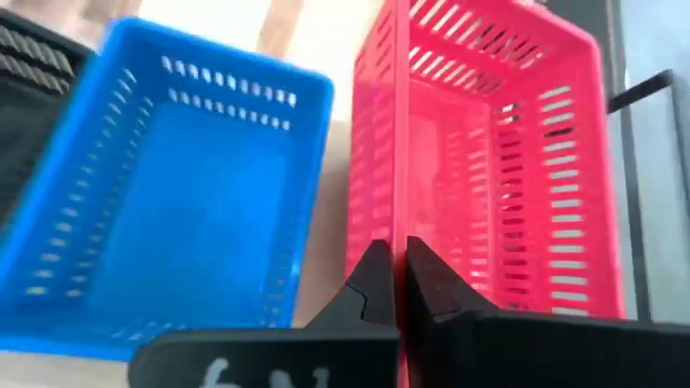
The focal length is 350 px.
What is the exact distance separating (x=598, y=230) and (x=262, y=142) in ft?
0.652

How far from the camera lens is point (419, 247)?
0.097 meters

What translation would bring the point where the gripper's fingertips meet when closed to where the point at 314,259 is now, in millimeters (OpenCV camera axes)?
(-36, 29, 154)

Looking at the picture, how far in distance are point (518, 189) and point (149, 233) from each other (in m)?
0.217

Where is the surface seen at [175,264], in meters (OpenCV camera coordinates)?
(-0.102, 0.041, 0.205)

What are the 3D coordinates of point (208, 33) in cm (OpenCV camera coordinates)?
(-12.1, -14.1, 30.2)

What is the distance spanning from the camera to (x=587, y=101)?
0.168 metres

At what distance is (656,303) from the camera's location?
4.727 feet

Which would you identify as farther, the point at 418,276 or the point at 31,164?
the point at 31,164

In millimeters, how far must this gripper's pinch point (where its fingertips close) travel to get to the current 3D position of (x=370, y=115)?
59

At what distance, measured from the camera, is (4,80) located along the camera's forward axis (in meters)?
0.206

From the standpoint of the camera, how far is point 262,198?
9.03 inches

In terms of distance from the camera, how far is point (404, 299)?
88 millimetres

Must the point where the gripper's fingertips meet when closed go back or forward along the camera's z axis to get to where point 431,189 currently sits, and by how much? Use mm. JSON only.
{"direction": "forward", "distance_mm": 86}

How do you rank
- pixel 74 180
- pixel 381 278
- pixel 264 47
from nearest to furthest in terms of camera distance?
pixel 381 278 → pixel 74 180 → pixel 264 47

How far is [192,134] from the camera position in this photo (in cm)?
23.0

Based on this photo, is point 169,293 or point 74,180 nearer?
point 74,180

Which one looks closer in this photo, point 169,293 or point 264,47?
point 169,293

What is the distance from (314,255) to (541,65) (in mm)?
190

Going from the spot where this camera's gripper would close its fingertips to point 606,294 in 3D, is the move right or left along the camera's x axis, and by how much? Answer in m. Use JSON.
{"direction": "right", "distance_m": 0.103}

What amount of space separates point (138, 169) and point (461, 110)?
20.1 cm

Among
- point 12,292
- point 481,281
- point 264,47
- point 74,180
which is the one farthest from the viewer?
point 264,47

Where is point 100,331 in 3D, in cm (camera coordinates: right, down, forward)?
(-11.3, 6.2, 15.8)

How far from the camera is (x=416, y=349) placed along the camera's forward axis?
0.075 metres

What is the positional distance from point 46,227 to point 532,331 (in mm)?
191

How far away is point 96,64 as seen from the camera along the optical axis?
0.547ft

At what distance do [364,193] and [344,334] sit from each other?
0.103 metres
